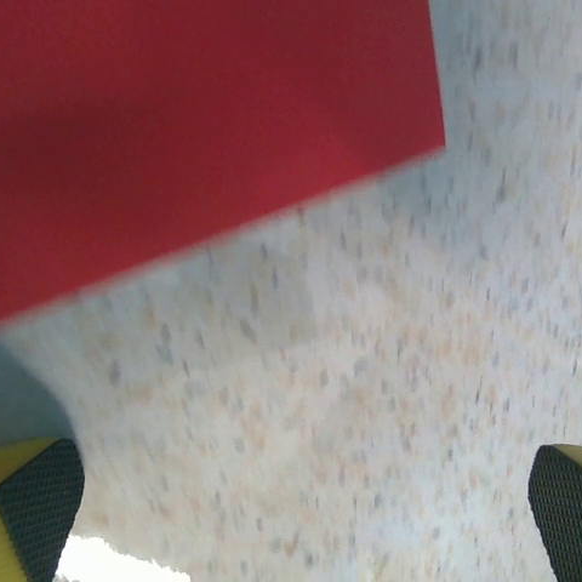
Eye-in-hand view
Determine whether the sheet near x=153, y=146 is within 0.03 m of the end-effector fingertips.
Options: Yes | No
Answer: No
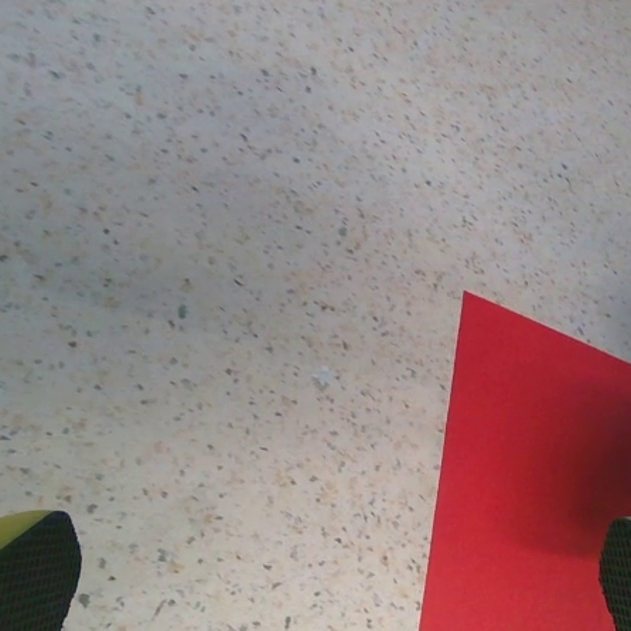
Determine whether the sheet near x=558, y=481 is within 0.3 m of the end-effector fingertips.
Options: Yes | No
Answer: Yes
